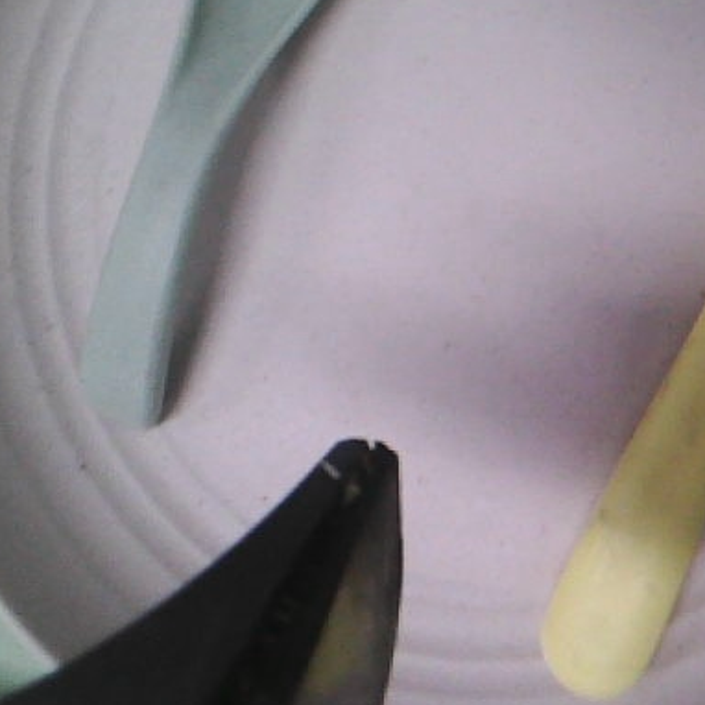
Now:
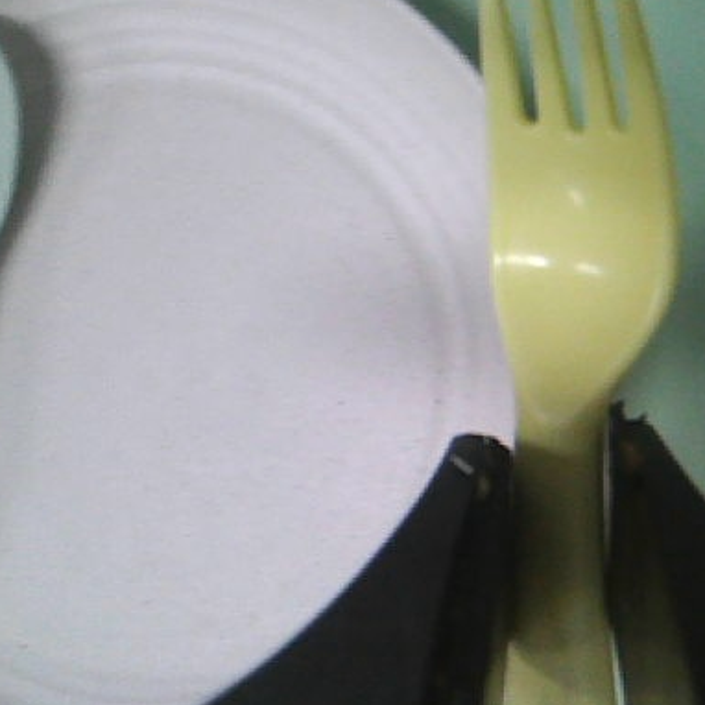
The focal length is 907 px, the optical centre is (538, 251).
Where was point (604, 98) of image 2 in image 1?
moved
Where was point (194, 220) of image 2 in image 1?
[563, 15]
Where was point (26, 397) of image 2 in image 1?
[325, 193]
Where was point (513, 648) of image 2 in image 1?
moved
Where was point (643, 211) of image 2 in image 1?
moved
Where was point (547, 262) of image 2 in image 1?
moved
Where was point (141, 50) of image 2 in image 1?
out of view
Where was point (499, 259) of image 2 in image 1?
moved
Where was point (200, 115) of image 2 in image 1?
out of view
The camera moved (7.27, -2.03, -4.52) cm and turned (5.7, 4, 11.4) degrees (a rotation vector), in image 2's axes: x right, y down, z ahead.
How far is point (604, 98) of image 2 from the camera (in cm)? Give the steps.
In image 1: it moved, so can't triangulate
Estimated depth: about 11.2 cm
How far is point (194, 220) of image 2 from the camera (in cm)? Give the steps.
In image 1: (563, 15)
Lens distortion: small
With the camera's turn undone = (563, 15) rotated by (-5.7, -4, -11.4) degrees = (463, 114)
Parallax in x = 463 - 194 = 269 px
Pixels from centre = 463 - 538 = -75 px
Depth = (focal length * move right - pixels from centre * move ahead) / parallax = (907 * 7.27 - (-75) * (-4.52)) / 269 = (6593.89 - 339) / 269 = 6254.89 / 269 = 23.3 cm
